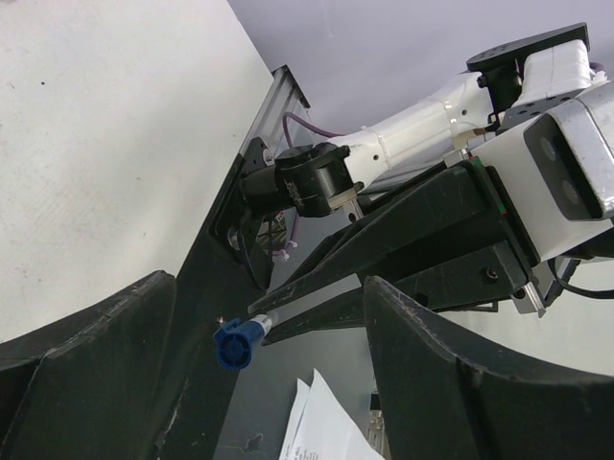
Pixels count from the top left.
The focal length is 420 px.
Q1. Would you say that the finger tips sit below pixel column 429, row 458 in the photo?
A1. Nope.

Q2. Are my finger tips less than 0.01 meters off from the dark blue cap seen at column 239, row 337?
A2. Nope.

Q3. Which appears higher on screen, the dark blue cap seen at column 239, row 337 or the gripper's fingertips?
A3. The gripper's fingertips.

